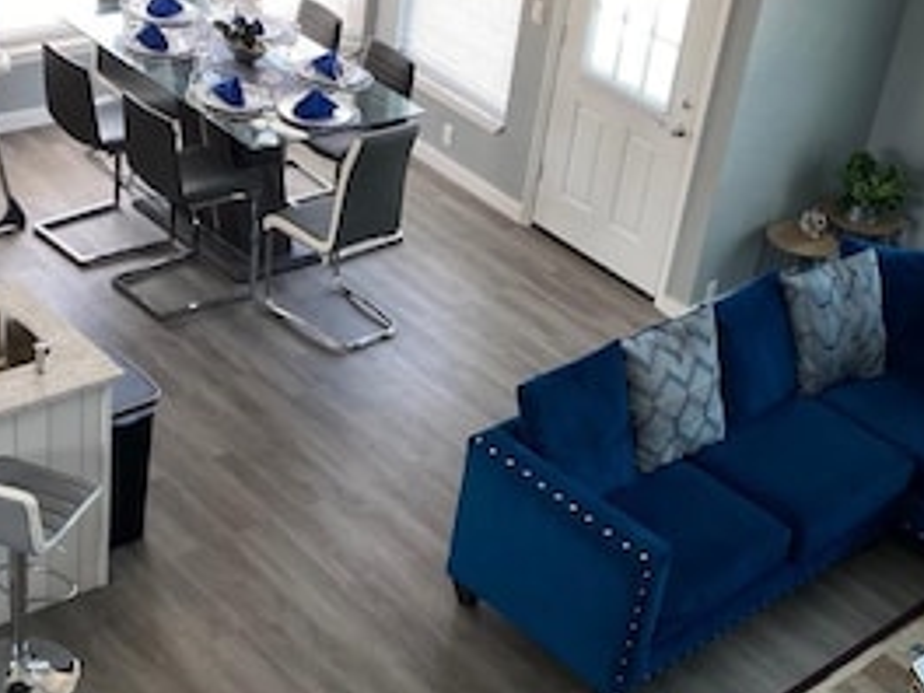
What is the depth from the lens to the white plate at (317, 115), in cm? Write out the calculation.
Opposite edges: (276, 112), (358, 108)
True size parallel to the image plane ≈ 37.5 cm
Size in pixels = √((358 − 276)² + (112 − 108)²) = 82 px
Focal length ≈ 1660 px
Depth = focal length × true size ÷ size in pixels = 1660 × 37.5 ÷ 82 = 759.1 cm
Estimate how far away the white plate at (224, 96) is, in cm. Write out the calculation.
Opposite edges: (195, 87), (263, 110)
True size parallel to the image plane ≈ 33.0 cm
Size in pixels = √((263 − 195)² + (110 − 87)²) = 72 px
Depth = focal length × true size ÷ size in pixels = 1660 × 33.0 ÷ 72 = 760.8 cm
